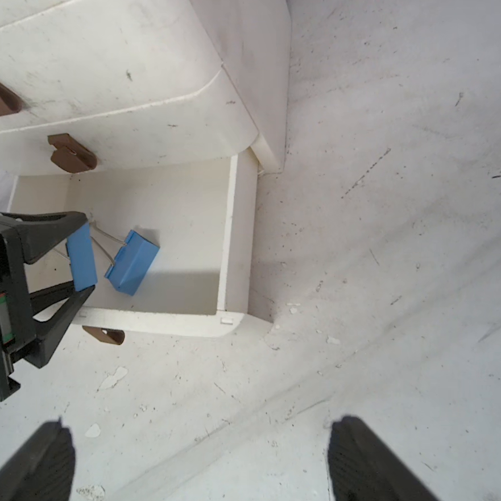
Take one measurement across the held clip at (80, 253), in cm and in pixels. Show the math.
True span: about 4.4 cm
Opposite edges: (77, 230), (85, 288)
Span in pixels = sqrt((85 - 77)^2 + (288 - 230)^2) = 59 px
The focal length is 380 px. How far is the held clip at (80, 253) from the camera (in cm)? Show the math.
Depth = focal length * true span / span in pixels = 380 * 4.4 / 59 = 28.3 cm
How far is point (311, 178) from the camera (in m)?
0.34
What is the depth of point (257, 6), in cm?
28.2
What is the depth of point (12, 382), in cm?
23.6
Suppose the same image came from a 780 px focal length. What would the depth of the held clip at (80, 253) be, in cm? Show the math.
Depth = focal length * true span / span in pixels = 780 * 4.4 / 59 = 58.2 cm
